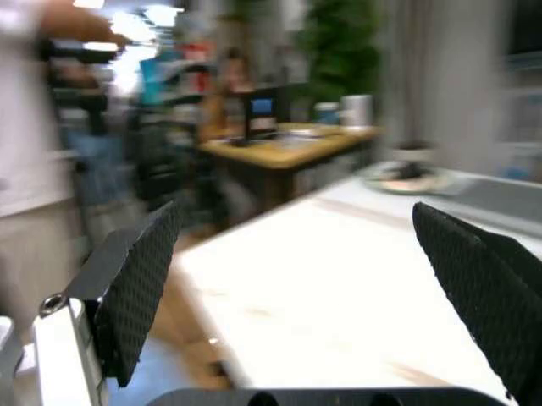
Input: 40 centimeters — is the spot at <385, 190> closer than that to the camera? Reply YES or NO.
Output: NO
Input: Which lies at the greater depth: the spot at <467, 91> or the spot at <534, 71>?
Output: the spot at <467, 91>
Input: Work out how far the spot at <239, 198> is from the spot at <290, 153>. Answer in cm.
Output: ~74 centimeters
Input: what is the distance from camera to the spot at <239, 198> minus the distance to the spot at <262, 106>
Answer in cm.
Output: ~31 centimeters
